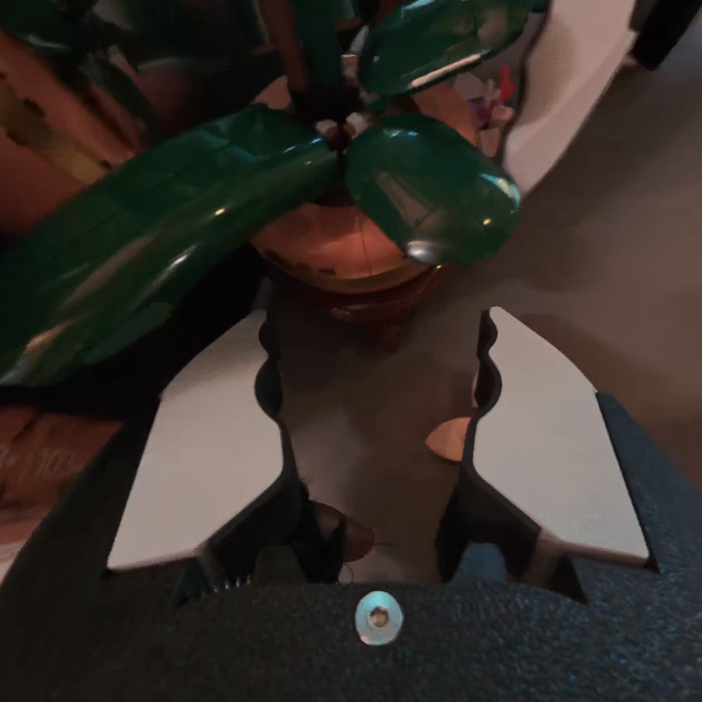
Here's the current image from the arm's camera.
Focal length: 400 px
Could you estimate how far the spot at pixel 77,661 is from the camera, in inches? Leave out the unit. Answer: 2.1
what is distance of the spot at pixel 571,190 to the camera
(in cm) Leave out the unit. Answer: 18.1
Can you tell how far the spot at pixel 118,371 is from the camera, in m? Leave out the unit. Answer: 0.124
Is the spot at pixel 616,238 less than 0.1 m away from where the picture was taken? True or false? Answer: false
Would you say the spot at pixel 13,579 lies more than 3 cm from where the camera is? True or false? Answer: true
